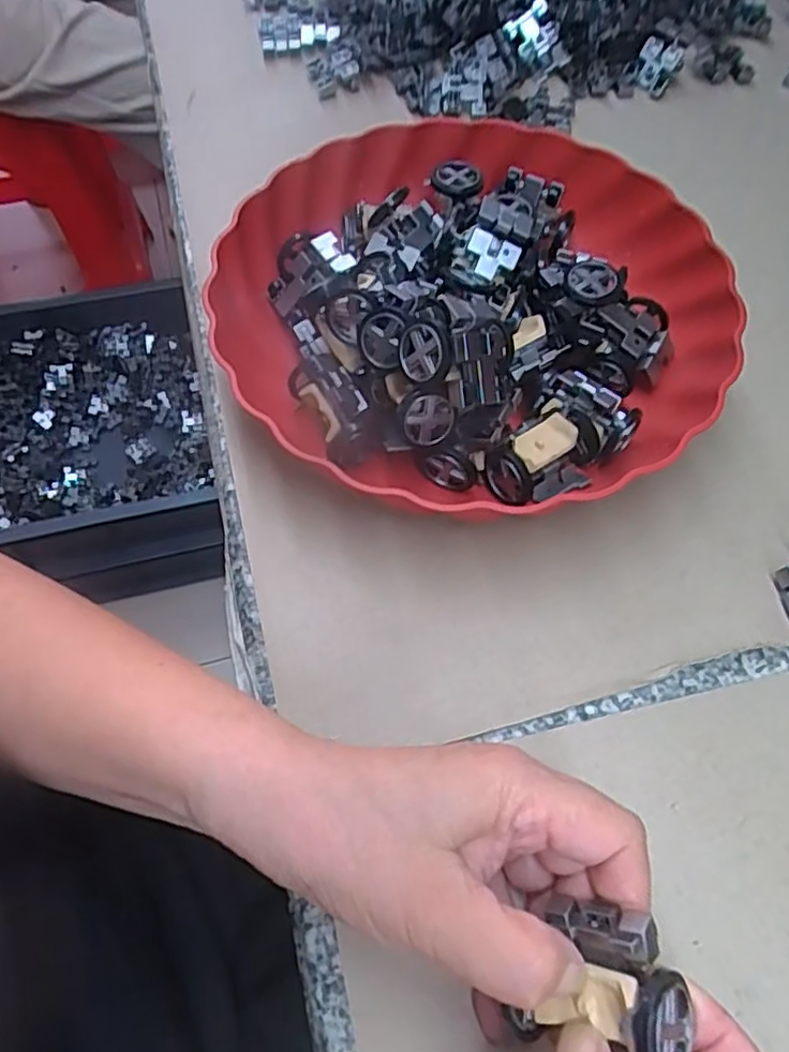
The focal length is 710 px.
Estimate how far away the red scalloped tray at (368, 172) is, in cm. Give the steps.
Edge pixels: (207, 317), (748, 317)
Physical size ~ 26.9 cm
Size in pixels = 748 - 207 = 541 px
Depth = focal length * physical size / size in pixels = 710 * 26.9 / 541 = 35.3 cm
